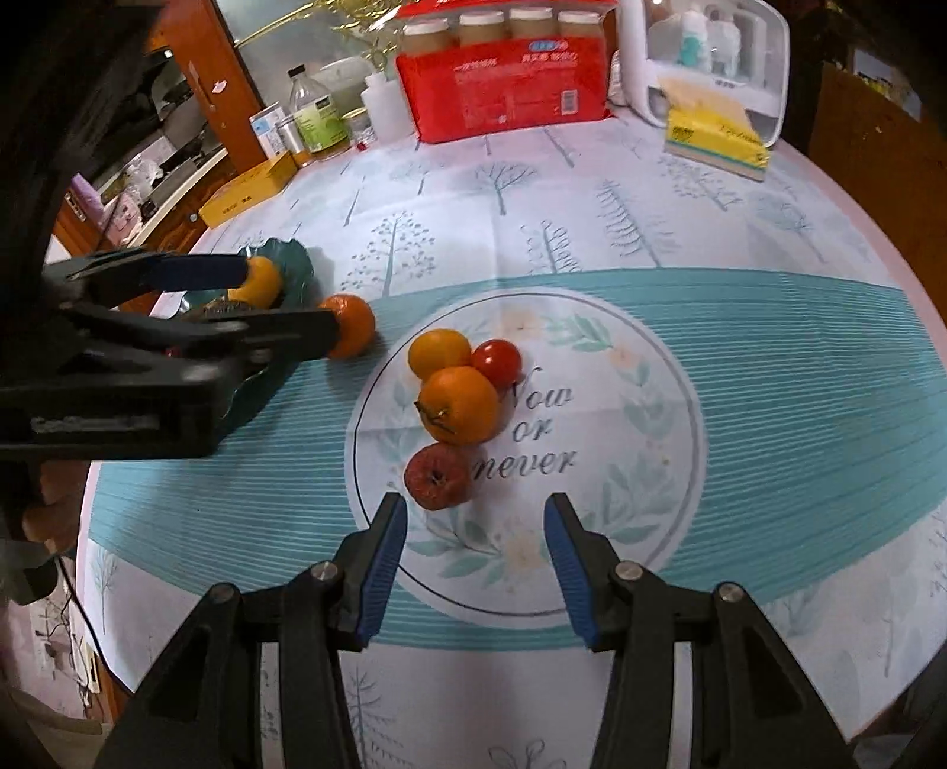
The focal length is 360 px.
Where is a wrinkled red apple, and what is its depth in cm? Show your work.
Location: (438, 476)
Endpoints: (405, 485), (471, 468)
Span in the image = √((471 - 405)² + (485 - 468)²) = 68 px
Real span ≈ 3.2 cm
Depth = focal length · real span / span in the image = 360 · 3.2 / 68 = 16.9 cm
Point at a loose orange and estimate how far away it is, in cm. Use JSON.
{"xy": [354, 326], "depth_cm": 21.3}
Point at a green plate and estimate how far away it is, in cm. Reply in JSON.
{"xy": [295, 254], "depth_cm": 28.5}
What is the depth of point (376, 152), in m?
0.442
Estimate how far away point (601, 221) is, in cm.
26.1
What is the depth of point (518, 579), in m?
0.153
